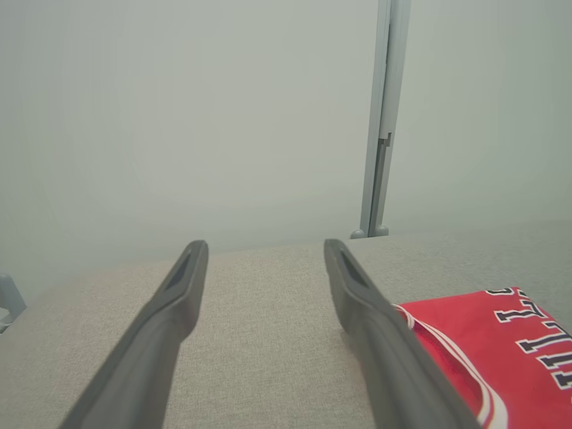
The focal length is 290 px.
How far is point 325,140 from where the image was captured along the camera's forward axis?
72.2 centimetres

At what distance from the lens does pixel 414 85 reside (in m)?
0.720

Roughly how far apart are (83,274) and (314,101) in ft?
1.934

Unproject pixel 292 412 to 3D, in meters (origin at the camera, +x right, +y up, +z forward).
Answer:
(0.005, -0.167, 0.247)

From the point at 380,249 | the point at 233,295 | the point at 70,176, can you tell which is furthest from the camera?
the point at 70,176

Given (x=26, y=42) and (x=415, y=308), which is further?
(x=26, y=42)

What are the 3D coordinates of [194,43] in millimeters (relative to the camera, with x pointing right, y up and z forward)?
(-190, 356, 583)

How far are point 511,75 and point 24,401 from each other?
109.2 centimetres

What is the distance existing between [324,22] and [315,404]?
0.690 m

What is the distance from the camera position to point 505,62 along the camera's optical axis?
72.2 centimetres

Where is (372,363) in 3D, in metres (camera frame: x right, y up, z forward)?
(0.020, -0.035, 0.070)

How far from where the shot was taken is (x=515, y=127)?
79.5 centimetres

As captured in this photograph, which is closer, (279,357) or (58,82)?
(279,357)

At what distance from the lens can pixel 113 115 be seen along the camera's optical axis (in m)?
0.599

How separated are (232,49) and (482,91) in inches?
24.86

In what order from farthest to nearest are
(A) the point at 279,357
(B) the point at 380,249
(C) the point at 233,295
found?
(B) the point at 380,249
(C) the point at 233,295
(A) the point at 279,357

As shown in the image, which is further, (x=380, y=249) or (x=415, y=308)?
(x=380, y=249)

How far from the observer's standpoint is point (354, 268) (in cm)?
9.2

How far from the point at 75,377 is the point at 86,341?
0.053m

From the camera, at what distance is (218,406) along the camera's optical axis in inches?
9.92

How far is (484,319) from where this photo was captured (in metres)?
0.279

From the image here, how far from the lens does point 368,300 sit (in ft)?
0.261

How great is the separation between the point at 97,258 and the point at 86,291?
0.342 meters
